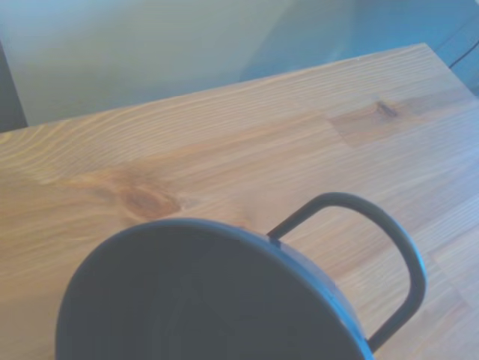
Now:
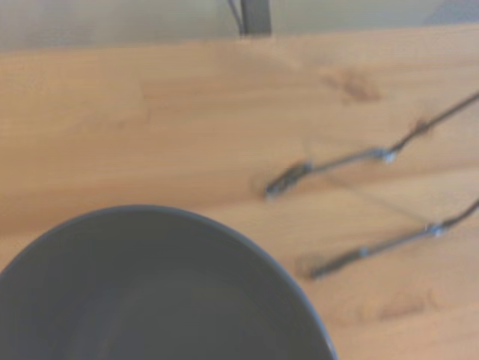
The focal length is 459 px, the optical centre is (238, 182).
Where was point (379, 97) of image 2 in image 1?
[176, 204]
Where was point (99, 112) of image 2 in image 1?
out of view
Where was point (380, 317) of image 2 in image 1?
out of view
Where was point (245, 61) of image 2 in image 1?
out of view
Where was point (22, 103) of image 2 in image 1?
out of view
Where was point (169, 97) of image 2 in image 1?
out of view
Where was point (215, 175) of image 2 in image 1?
out of view
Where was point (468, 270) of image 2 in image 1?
out of view
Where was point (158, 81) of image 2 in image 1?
out of view
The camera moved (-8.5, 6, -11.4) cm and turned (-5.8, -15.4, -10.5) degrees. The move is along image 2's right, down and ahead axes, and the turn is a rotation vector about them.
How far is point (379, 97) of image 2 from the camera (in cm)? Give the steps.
Same point in image 1: (176, 204)
Lens distortion: small
Without the rotation = (176, 204) rotated by (5.8, 15.4, 10.5) degrees = (301, 157)
Parallax in x = 301 - 379 = -78 px
Pixels from centre = 301 - 238 = 63 px
Depth = (focal length * move right - pixels from centre * move ahead) / parallax = (459 * (-8.5) - 63 * (-11.4)) / (-78) = (-3901.5 - (-718.2)) / (-78) = -3183.3 / (-78) = 40.8 cm
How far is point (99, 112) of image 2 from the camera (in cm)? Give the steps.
Same point in image 1: out of view, so can't triangulate
Depth by eye: about 36.0 cm
